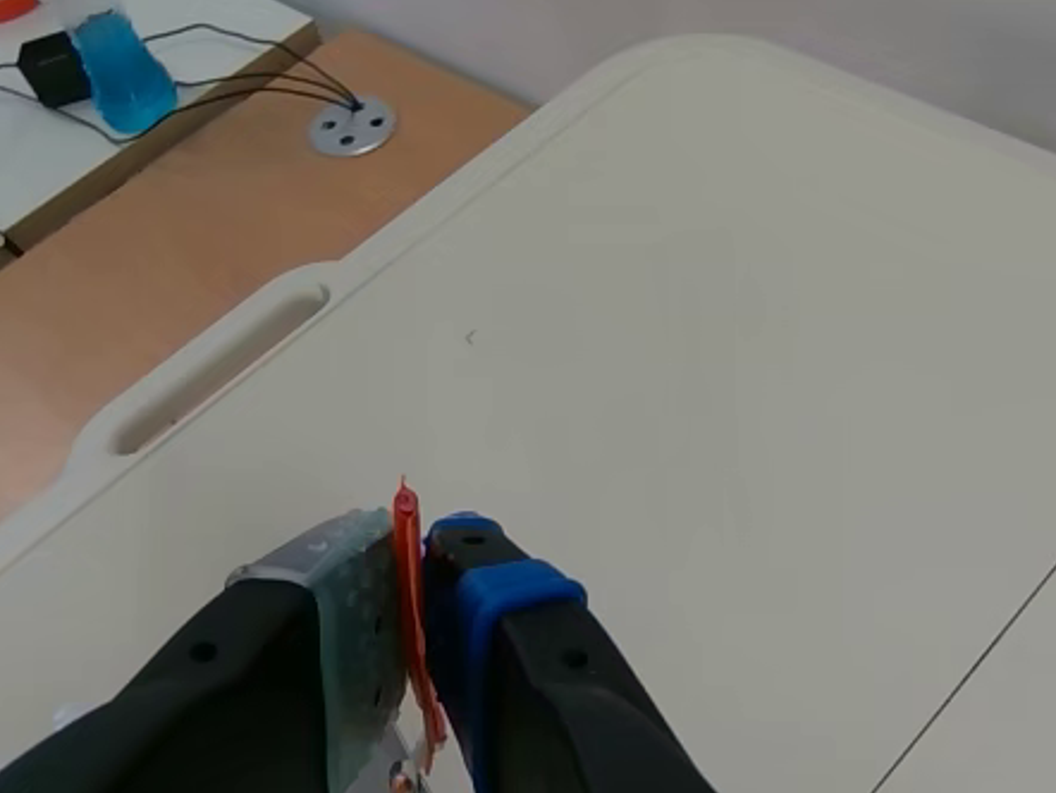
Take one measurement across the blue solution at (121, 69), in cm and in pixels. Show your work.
True size ≈ 6.2 cm
Edge pixels: (90, 92), (149, 51)
Size in pixels = √((149 - 90)² + (92 - 51)²) = 72 px
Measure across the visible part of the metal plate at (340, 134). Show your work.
True size ≈ 7.3 cm
Edge pixels: (312, 139), (395, 116)
Size in pixels = √((395 - 312)² + (139 - 116)²) = 86 px
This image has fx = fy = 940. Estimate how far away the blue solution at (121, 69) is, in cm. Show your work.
Depth = focal length · true size / size in pixels = 940 · 6.2 / 72 = 80.9 cm
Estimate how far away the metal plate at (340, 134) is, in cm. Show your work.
Depth = focal length · true size / size in pixels = 940 · 7.3 / 86 = 79.8 cm
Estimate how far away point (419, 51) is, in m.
0.829
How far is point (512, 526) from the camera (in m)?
0.308
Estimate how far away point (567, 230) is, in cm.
37.2
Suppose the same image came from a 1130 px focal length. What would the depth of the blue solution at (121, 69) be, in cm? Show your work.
Depth = focal length · true size / size in pixels = 1130 · 6.2 / 72 = 97.3 cm
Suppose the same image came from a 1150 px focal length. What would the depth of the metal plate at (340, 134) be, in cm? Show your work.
Depth = focal length · true size / size in pixels = 1150 · 7.3 / 86 = 97.6 cm
